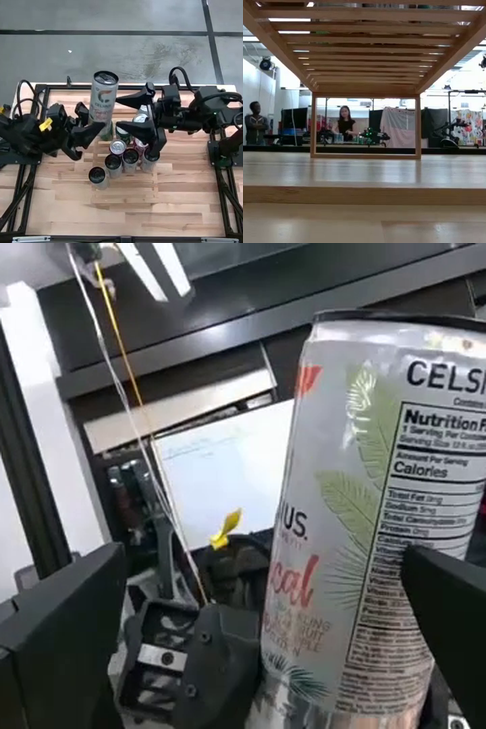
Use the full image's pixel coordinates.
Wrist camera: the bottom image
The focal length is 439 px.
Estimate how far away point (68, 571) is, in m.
0.086
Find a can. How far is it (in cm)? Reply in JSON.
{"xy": [381, 513], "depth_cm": 10.9}
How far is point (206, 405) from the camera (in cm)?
332.6
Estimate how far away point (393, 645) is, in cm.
11.8
